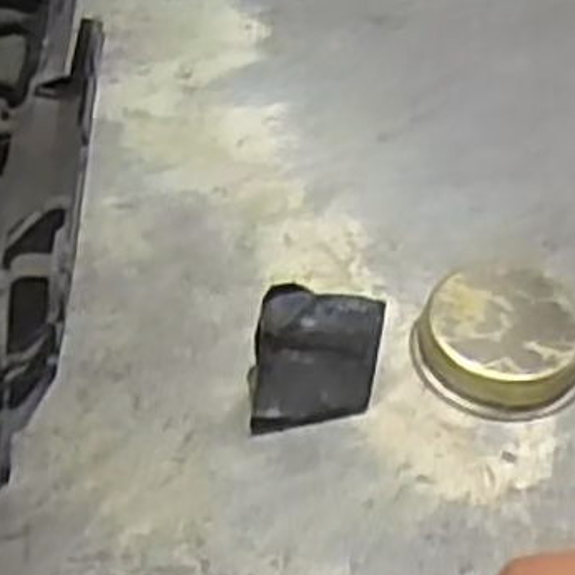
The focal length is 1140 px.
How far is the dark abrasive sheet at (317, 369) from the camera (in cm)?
62.9
